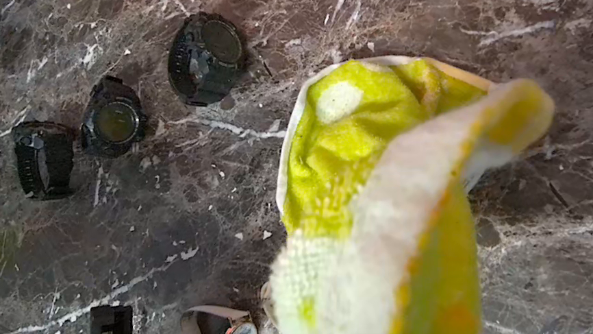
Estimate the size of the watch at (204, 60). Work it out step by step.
Actual span ≈ 7.7 cm
Edges: (182, 99), (228, 21)
Apparent span = √((228 - 182)² + (99 - 21)²) = 91 px
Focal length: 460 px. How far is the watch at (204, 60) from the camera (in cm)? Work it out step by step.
Distance = focal length · actual span / apparent span = 460 · 7.7 / 91 = 38.9 cm
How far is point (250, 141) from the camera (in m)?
0.395
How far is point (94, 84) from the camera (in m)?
0.508
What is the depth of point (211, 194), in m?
0.406
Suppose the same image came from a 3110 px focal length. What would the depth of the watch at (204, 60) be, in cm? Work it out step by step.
Distance = focal length · actual span / apparent span = 3110 · 7.7 / 91 = 263.2 cm
